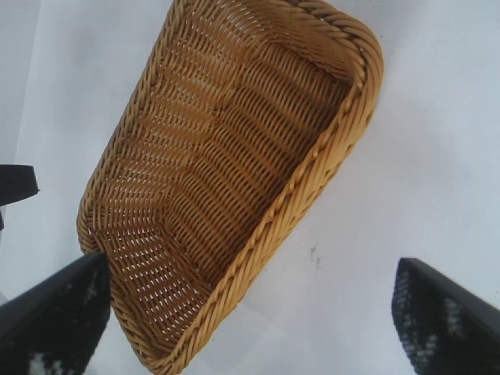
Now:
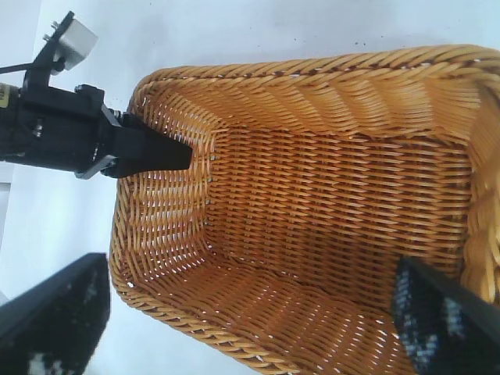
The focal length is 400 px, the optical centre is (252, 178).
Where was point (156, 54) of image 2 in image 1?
hidden
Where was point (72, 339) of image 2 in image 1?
on the gripper
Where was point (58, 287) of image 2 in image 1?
on the gripper
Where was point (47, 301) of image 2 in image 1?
on the gripper
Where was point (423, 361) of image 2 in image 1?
on the gripper
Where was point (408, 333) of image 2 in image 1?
on the gripper
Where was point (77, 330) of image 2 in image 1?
on the gripper
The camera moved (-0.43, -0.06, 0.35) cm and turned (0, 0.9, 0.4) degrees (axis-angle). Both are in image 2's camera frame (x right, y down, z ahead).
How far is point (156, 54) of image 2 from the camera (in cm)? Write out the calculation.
Match in image 1: hidden, so can't triangulate
Depth ≈ 43.8 cm
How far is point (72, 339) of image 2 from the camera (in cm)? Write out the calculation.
Match in image 1: it moves with the camera, so can't triangulate
Depth ≈ 9.9 cm
